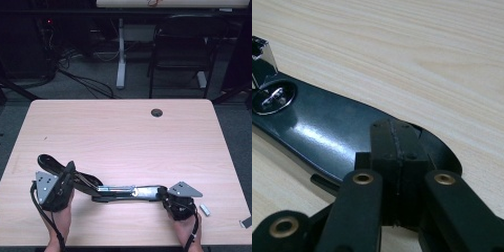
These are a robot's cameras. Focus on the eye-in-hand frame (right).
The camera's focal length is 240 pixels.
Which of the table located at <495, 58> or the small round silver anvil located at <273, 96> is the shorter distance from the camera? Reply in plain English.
When the table located at <495, 58> and the small round silver anvil located at <273, 96> are compared by distance to the camera, the closer is the small round silver anvil.
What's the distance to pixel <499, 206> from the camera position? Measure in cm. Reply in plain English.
Pixel <499, 206> is at a depth of 11.5 centimeters.
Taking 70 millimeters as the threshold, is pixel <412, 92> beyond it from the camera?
Yes
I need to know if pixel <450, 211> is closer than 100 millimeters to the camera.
Yes
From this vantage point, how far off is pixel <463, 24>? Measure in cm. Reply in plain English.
The distance from the camera to pixel <463, 24> is 21.6 centimeters.
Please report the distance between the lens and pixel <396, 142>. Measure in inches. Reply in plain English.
From the viewpoint of this photo, pixel <396, 142> is 3.4 inches away.
